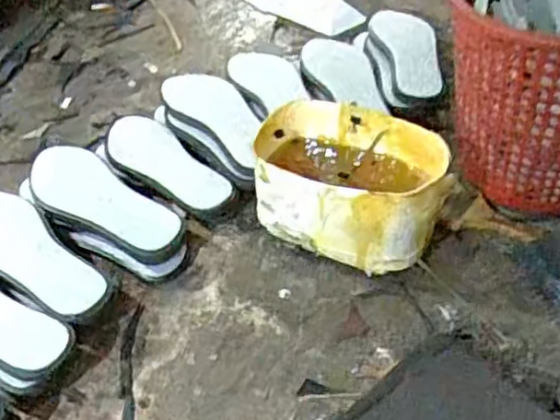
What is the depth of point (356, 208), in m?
0.68
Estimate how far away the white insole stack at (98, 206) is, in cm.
81.2
